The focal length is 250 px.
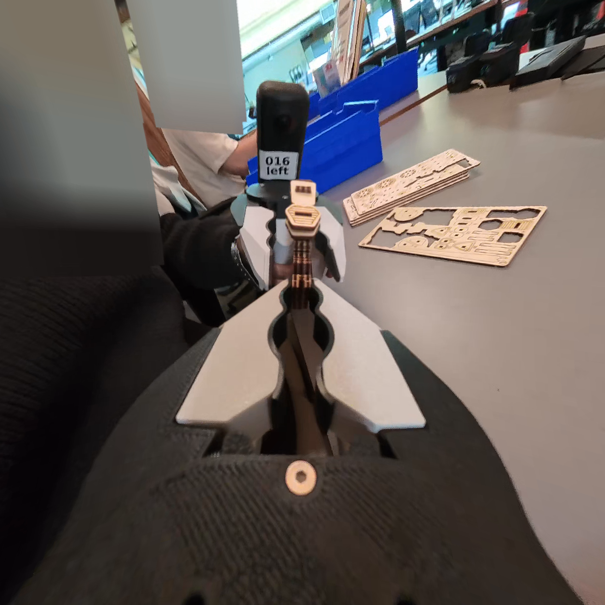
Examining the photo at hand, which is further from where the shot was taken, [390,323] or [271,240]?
[390,323]

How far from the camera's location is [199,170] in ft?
3.44

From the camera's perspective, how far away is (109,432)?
18.1cm

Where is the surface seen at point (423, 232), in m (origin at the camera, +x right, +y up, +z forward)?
(0.145, 0.084, 0.303)

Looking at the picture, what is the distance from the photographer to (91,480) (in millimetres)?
53

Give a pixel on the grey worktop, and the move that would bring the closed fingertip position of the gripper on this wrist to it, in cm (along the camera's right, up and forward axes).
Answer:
[491, 327], offset (14.0, -3.3, 3.6)

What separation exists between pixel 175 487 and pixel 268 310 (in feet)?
0.21

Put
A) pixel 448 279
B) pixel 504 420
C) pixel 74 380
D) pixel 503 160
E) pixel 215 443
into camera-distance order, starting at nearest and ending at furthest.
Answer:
pixel 215 443 < pixel 504 420 < pixel 74 380 < pixel 448 279 < pixel 503 160

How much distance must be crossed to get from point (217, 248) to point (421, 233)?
0.26 metres

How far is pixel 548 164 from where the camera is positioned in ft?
0.96

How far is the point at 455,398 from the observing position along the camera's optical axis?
7.0 centimetres

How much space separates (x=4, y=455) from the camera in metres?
0.13

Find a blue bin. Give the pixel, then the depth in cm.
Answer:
(343, 147), 49.5 cm

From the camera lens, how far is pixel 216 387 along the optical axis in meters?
0.07

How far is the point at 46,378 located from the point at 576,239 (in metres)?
0.40

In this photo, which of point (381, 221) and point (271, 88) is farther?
point (381, 221)

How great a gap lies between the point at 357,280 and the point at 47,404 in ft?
0.90

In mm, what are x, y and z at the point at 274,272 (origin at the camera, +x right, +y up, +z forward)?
(-29, 31, 262)

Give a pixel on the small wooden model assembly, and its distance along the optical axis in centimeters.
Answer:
(301, 229), 13.1 centimeters

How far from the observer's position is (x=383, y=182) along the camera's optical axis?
1.394ft
